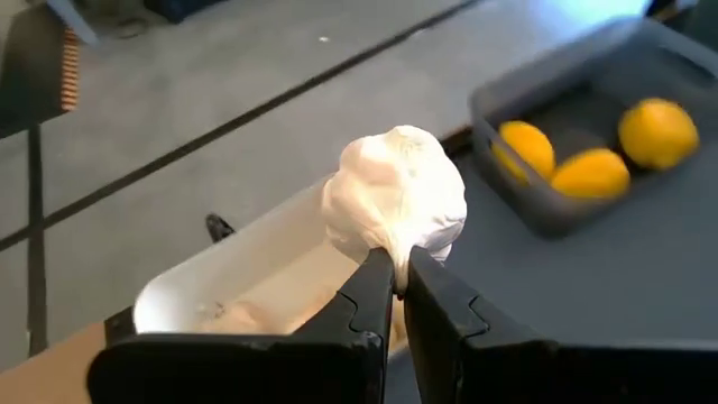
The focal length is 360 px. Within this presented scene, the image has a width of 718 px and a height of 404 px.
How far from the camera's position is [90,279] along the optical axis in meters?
1.423

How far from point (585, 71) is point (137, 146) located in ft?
6.409

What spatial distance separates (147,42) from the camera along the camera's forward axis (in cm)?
227.8

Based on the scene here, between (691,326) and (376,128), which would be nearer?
(691,326)

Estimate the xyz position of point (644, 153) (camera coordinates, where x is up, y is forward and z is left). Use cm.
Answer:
(4.6, 31.1, -24.5)

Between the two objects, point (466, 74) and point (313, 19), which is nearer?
point (466, 74)

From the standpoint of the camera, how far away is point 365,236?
0.362 ft

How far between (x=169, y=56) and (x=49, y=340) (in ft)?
5.273

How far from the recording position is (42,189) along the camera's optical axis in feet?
5.774

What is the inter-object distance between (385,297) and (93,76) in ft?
9.207

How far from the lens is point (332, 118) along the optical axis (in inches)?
63.95

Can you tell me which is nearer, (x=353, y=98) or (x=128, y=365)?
(x=128, y=365)

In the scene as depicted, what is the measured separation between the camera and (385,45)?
1.835 metres

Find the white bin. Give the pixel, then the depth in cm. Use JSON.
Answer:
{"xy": [230, 281], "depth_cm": 29.6}

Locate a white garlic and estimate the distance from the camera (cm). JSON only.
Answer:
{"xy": [395, 204], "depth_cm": 11.0}

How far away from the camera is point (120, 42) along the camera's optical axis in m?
2.340

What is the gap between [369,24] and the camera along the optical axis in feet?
6.377

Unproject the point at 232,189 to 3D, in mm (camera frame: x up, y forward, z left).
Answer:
(73, 1518, 541)

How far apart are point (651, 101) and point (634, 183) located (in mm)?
84
